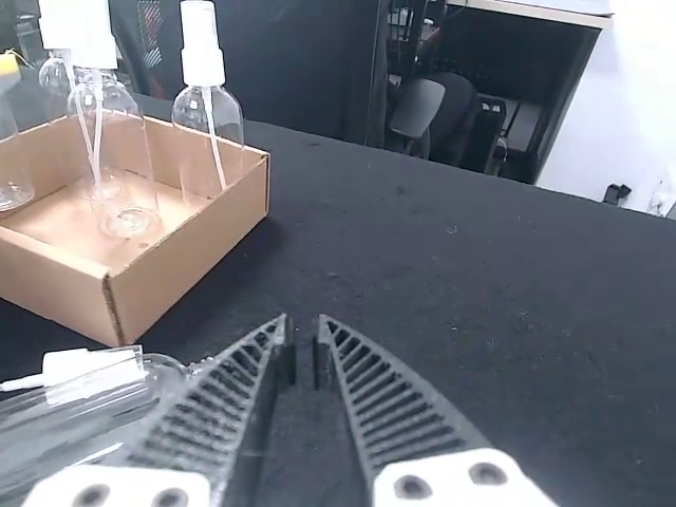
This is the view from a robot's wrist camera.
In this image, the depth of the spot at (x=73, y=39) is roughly 9.3 in.
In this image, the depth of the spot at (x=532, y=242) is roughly 13.4 in.
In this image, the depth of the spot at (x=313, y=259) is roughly 12.0 in.
